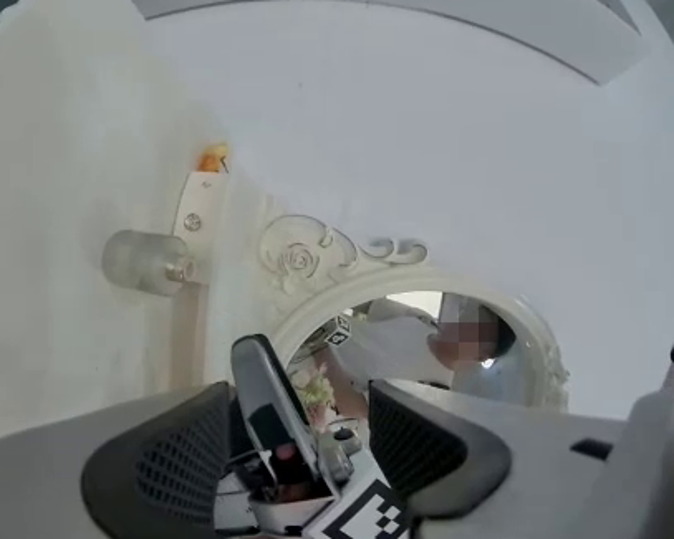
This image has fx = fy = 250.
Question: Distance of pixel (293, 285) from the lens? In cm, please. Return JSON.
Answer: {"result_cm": 43.1}

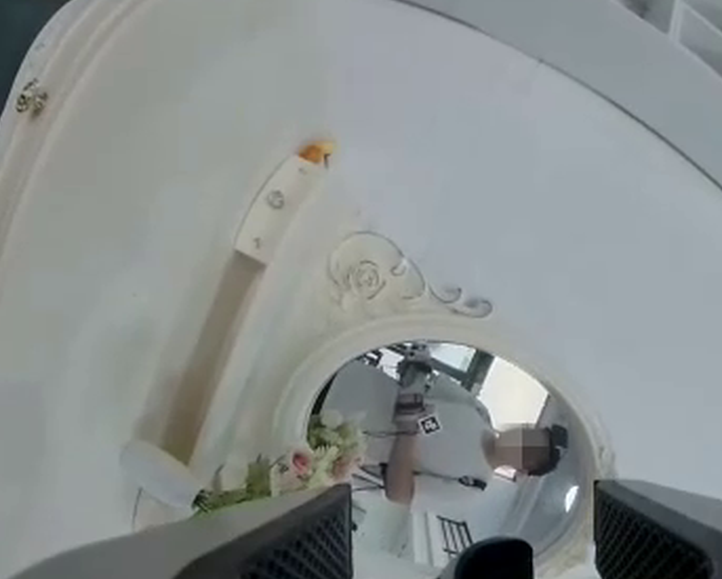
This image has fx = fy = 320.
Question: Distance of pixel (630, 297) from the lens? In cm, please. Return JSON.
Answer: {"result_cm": 51.0}

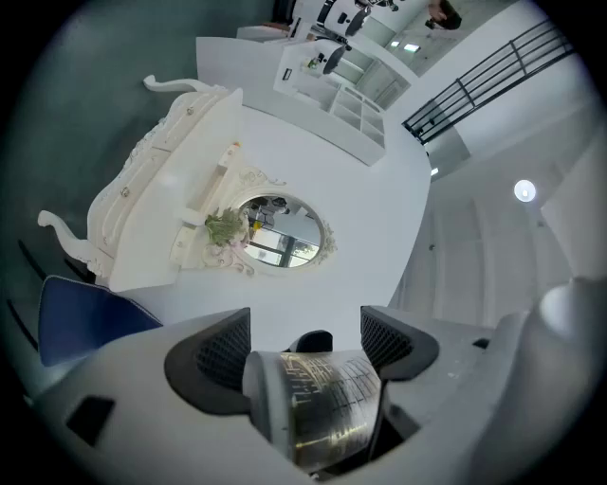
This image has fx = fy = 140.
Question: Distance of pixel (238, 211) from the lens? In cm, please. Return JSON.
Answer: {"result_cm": 61.1}

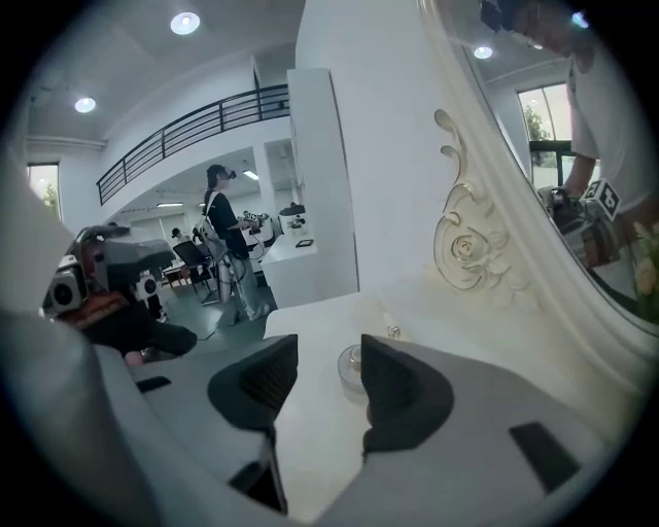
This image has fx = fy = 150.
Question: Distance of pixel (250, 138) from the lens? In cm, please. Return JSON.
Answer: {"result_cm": 215.1}

